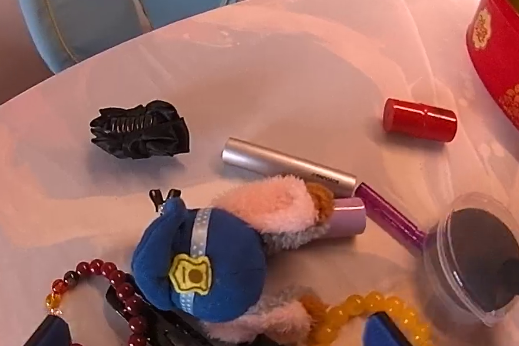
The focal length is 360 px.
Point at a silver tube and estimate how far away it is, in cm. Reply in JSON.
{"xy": [287, 164], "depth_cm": 21.7}
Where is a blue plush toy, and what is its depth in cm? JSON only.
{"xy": [215, 267], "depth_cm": 15.7}
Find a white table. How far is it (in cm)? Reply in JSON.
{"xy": [278, 62], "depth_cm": 27.7}
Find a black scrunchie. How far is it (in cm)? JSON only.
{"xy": [141, 130], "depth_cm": 22.6}
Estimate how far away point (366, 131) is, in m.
0.240
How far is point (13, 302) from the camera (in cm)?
21.0
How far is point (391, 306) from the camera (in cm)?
18.1
